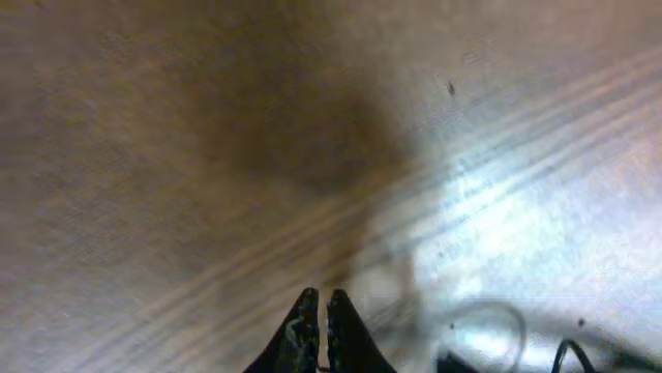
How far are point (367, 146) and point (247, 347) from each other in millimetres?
90

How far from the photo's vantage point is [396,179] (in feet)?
0.457

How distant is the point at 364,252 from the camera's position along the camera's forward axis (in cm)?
13.9

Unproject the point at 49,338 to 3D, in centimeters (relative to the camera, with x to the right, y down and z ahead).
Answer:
(-8.9, 4.8, 10.5)

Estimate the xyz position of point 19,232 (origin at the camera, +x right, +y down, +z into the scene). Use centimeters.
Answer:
(-9.3, 1.3, 9.9)

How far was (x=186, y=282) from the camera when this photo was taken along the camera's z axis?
11.7 cm

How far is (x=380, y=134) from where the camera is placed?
0.439 feet

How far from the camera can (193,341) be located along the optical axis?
12.1cm

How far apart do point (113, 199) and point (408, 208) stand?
10.8 centimetres

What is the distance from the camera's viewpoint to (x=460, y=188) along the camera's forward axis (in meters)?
0.151

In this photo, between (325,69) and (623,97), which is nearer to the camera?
(325,69)

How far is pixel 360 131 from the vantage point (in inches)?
5.15

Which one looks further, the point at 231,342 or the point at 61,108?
the point at 231,342

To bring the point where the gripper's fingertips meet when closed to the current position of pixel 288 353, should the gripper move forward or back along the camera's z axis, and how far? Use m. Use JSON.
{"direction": "back", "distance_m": 0.035}

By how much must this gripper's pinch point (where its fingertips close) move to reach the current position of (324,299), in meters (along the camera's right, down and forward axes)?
(-0.002, 0.012, 0.041)

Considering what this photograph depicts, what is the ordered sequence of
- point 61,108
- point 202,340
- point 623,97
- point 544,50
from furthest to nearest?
point 623,97
point 544,50
point 202,340
point 61,108

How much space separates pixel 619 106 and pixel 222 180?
0.677ft

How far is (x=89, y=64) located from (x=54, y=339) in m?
0.086

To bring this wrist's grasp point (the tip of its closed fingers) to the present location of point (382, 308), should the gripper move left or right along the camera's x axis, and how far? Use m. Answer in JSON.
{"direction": "right", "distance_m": 0.023}

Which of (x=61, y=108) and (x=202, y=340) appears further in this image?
(x=202, y=340)

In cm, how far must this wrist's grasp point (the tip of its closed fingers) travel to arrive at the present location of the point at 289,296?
4.0

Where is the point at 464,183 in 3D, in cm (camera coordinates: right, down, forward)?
(6.0, -0.1, 15.1)

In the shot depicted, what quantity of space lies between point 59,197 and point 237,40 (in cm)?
7.4

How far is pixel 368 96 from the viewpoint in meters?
0.130

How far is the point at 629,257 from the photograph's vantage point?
200 mm

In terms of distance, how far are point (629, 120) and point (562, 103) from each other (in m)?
0.054

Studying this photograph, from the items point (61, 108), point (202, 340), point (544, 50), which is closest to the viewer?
point (61, 108)
